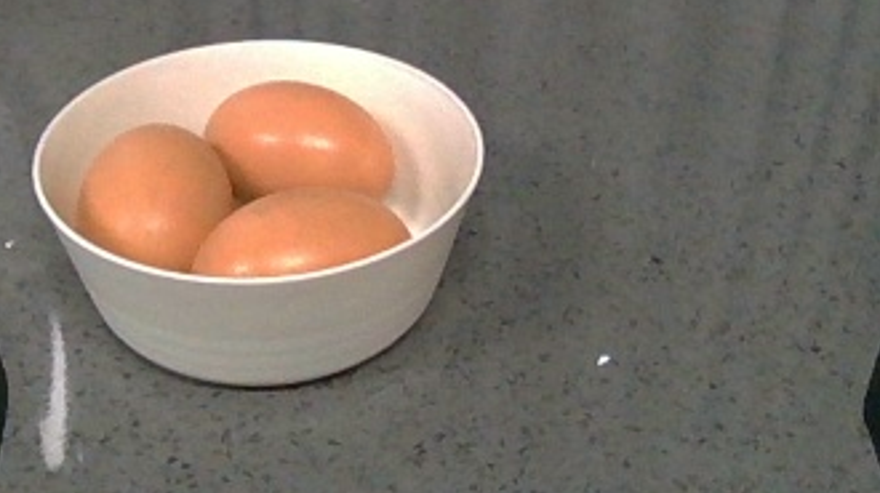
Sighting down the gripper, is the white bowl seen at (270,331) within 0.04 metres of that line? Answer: no
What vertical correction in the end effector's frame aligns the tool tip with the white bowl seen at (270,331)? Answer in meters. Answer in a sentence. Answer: The up/down move of the end effector in its own frame that lines it up with the white bowl seen at (270,331) is 0.096 metres down.
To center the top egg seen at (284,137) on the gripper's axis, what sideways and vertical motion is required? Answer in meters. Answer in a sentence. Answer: In the end effector's frame, pointing the fingers straight at the top egg seen at (284,137) calls for a shift of 0.022 metres left and 0.083 metres down.
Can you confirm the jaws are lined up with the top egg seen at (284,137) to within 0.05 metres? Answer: no
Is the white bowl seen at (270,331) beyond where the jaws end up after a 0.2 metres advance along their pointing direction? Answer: no
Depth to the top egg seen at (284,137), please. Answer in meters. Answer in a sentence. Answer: The top egg seen at (284,137) sits about 0.299 metres away.
